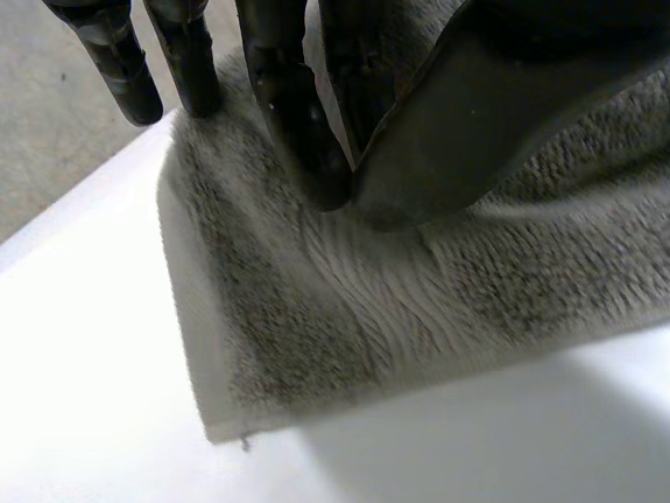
Are the camera and the spot at (126,447) separated by more than 0.3m? Answer yes or no.
Answer:
no
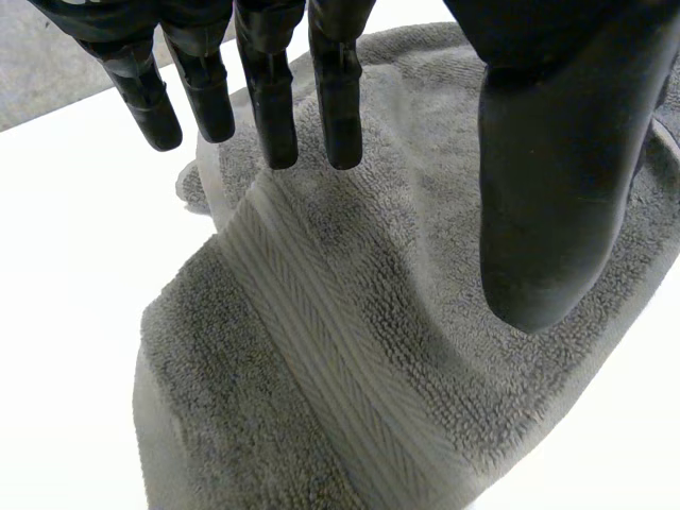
Are the camera and the spot at (40,276) separated by more than 0.12m? Answer yes or no.
Answer:
yes
